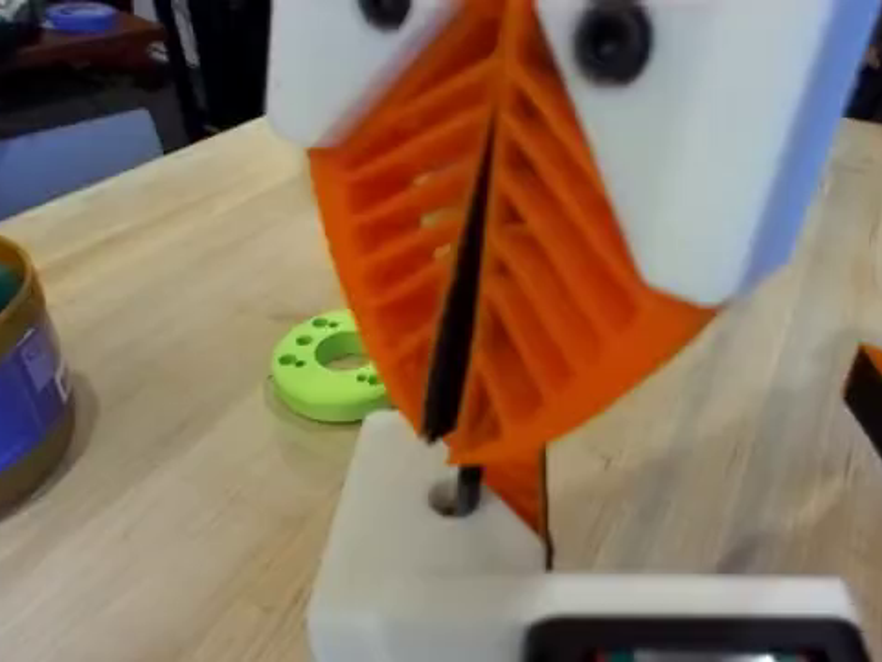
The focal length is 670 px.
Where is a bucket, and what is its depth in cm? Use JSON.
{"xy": [4, 394], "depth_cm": 29.8}
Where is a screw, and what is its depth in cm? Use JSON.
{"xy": [469, 482], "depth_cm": 12.9}
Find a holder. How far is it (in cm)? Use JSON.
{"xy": [419, 559], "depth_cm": 11.8}
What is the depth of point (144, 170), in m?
0.63
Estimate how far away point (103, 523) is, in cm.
32.4
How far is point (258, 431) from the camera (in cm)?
37.7
